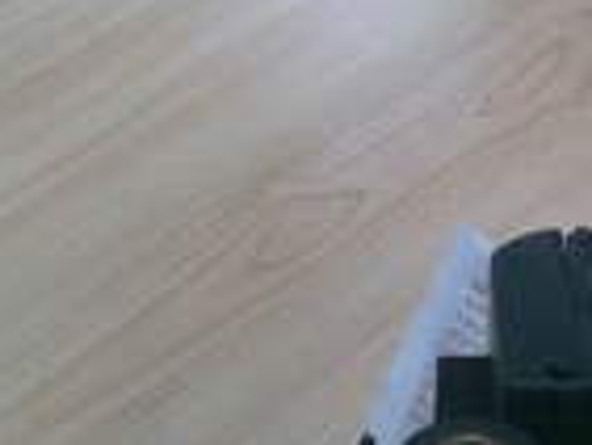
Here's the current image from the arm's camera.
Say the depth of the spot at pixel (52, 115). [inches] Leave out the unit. 10
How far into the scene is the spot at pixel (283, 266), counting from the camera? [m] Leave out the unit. 0.21
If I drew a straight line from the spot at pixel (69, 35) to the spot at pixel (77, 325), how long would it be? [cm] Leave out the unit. 9
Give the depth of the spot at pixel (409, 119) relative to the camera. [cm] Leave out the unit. 23
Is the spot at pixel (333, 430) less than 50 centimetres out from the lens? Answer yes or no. yes
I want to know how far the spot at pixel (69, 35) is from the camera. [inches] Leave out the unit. 10
